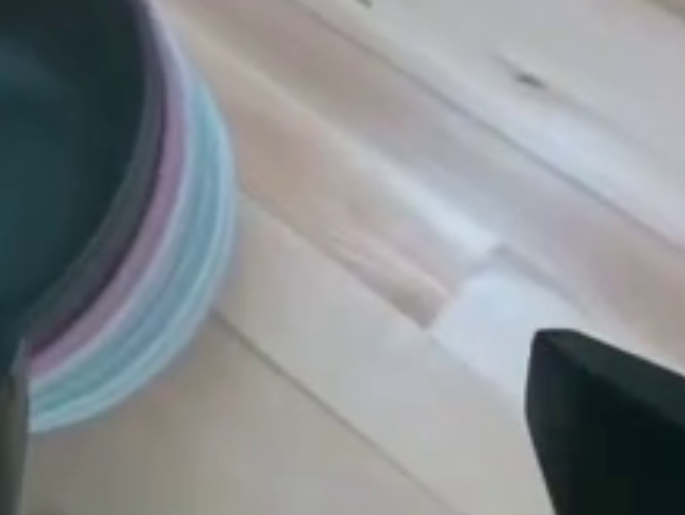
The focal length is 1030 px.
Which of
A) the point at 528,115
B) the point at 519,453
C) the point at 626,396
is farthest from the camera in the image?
the point at 528,115

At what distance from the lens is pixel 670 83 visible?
1.330 ft

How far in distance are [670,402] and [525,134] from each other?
321 millimetres

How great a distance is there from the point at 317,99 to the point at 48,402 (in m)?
0.184

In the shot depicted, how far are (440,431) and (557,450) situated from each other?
279mm

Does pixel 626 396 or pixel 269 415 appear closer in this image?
pixel 626 396

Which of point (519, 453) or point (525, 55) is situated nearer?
point (519, 453)

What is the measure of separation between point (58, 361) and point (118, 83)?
0.280 feet

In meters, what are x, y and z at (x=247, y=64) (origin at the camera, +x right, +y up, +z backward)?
(-0.040, 0.080, -0.420)

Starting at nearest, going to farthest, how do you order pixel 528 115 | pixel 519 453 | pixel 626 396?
pixel 626 396 < pixel 519 453 < pixel 528 115

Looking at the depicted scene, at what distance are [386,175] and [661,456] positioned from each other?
320 millimetres

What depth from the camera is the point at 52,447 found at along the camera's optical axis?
388 mm

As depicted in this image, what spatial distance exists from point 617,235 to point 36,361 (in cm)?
22.6

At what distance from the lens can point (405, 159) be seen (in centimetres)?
40.6

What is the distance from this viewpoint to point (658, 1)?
414 mm

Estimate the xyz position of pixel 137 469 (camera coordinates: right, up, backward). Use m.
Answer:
(-0.078, -0.079, -0.384)

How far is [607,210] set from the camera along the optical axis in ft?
1.296

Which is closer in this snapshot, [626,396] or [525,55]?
[626,396]

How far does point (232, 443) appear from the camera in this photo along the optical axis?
384 mm

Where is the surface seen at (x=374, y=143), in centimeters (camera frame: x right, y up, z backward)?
(1.1, 4.5, -40.8)

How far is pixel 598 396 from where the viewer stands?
0.318 feet

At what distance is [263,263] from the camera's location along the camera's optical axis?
400 millimetres

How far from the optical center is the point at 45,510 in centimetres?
38.2
